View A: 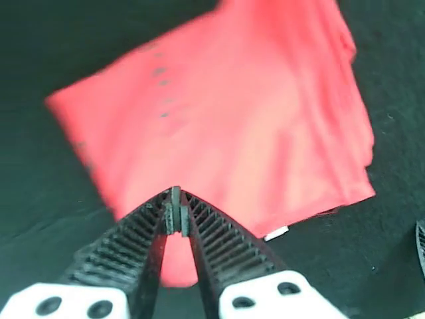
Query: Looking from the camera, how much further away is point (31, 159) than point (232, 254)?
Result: Approx. 5.1 in
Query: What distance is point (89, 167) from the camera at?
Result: Approx. 8.8 in
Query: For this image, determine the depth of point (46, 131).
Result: Approx. 8.5 in
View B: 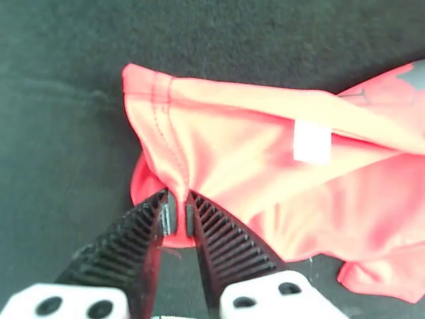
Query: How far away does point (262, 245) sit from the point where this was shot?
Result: Approx. 3.8 in
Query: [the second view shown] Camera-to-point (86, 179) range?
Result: Approx. 7.5 in
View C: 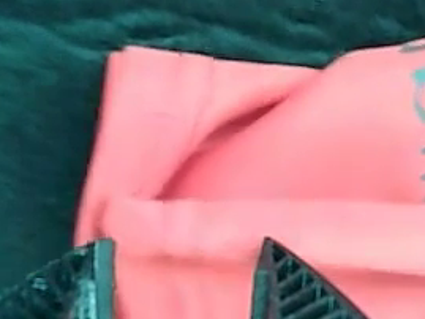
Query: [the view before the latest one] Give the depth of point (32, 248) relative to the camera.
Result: Approx. 8.6 in
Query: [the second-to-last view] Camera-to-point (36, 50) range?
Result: Approx. 6.0 in
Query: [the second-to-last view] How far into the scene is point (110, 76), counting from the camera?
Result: Approx. 6.3 in
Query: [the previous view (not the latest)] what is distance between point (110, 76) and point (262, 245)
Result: Approx. 4.6 in
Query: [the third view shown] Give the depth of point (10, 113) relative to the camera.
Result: Approx. 6.0 in
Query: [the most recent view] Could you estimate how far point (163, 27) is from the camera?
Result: Approx. 6.0 in
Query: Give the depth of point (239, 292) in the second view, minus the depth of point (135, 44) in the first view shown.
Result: -4.9 in
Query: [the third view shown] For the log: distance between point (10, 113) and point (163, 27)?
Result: Approx. 1.5 in
